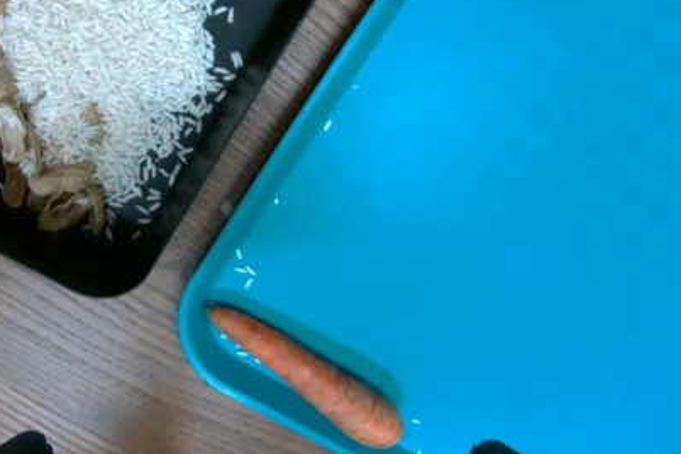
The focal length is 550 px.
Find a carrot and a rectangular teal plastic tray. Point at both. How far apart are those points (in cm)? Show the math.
Carrot: at (346, 400), depth ≈ 29.0 cm
Rectangular teal plastic tray: at (515, 231), depth ≈ 28.5 cm
Offset across the image ≈ 12.5 cm
Depth offset = 29.0 - 28.5 = 0.5 cm
Straight-line distance = sqrt(offset across the image^2 + depth offset^2) = sqrt(12.5^2 + 0.5^2) = 12.5 cm
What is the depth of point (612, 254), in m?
0.29
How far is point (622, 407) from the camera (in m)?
0.33
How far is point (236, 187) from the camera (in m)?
0.27
